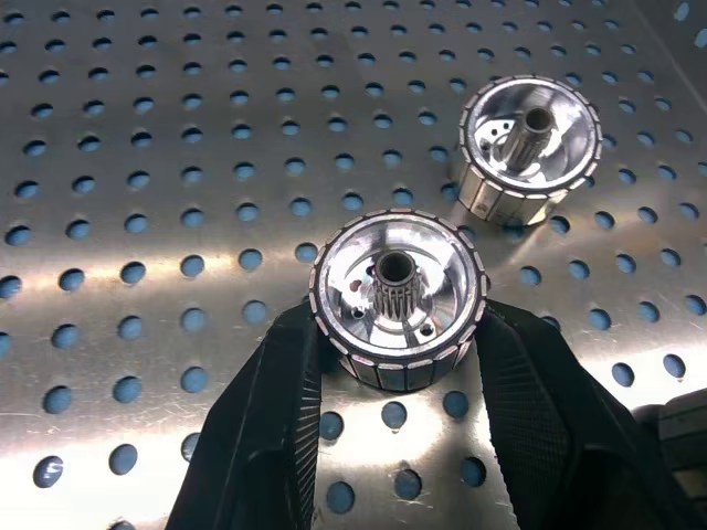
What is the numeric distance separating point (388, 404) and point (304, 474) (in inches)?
1.70

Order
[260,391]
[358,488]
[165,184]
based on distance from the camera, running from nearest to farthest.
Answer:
1. [260,391]
2. [358,488]
3. [165,184]

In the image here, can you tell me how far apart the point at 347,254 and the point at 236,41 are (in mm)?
117

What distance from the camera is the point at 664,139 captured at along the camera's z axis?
0.508ft

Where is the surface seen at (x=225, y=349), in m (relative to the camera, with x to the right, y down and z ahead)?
(-0.031, 0.022, 0.114)

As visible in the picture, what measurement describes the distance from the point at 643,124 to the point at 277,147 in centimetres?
13.2

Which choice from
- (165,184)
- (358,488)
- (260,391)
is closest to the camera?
(260,391)

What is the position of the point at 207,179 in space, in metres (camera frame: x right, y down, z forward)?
(-0.044, -0.026, 0.138)

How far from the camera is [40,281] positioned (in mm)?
121

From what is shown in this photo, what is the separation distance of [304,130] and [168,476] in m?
0.109

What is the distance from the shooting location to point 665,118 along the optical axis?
160 millimetres

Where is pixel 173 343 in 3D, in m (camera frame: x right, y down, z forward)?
(-0.045, 0.021, 0.114)

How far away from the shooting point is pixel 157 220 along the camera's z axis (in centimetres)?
13.0

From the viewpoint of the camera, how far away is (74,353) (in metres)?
0.112

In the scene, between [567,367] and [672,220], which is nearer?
[567,367]

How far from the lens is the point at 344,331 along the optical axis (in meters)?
0.096

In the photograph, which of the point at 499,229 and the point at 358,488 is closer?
the point at 358,488

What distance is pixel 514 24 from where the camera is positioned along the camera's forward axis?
0.182 metres

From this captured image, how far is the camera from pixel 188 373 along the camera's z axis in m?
0.111

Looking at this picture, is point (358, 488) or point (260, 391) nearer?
point (260, 391)

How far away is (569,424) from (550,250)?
0.084m

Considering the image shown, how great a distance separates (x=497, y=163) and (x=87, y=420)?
12.6cm

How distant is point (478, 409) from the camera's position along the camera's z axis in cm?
11.0
